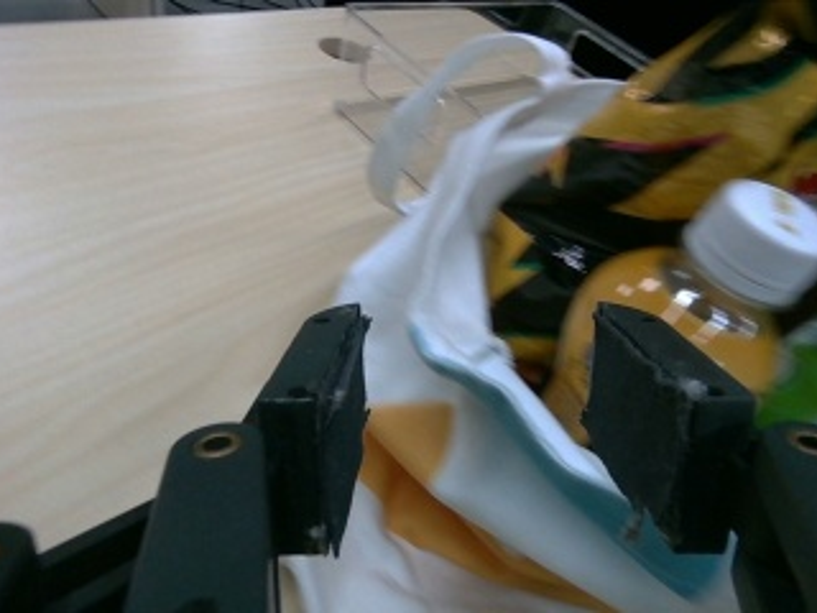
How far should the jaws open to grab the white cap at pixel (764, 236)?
approximately 3.1 centimetres

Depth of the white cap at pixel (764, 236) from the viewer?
approximately 13.2 centimetres

